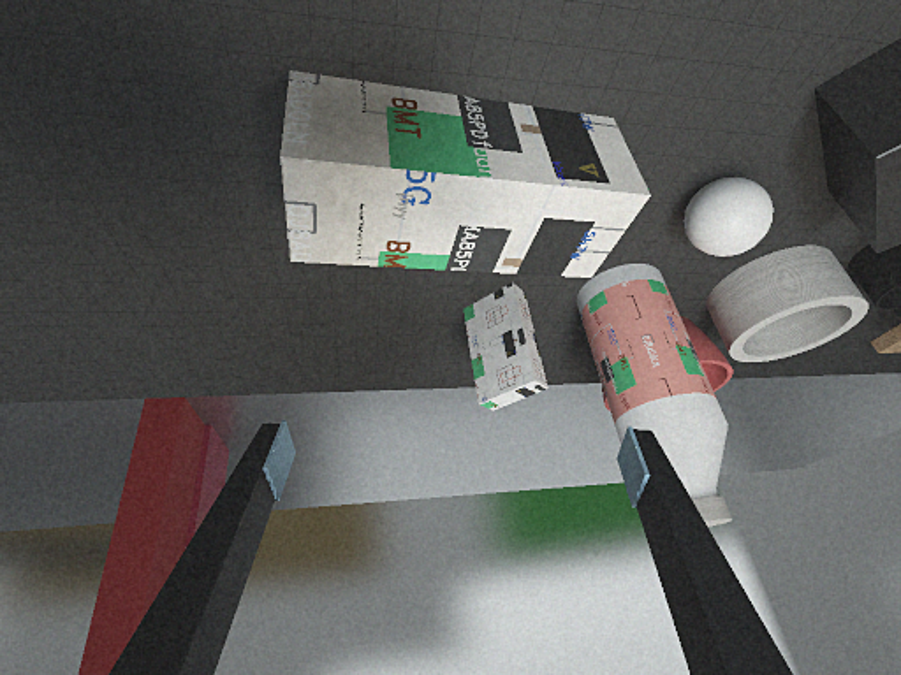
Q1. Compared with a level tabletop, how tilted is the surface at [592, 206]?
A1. About 0°

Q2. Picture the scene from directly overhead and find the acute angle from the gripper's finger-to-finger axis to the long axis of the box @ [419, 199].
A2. About 13°

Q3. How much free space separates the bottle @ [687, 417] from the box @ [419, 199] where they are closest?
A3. About 8.4cm

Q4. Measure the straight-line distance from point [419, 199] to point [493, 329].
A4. About 16.5cm

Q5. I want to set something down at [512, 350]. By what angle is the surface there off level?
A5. About 90°

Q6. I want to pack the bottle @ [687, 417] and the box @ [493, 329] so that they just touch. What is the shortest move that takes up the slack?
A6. About 4.5cm

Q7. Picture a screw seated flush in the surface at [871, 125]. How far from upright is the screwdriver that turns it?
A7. About 90°

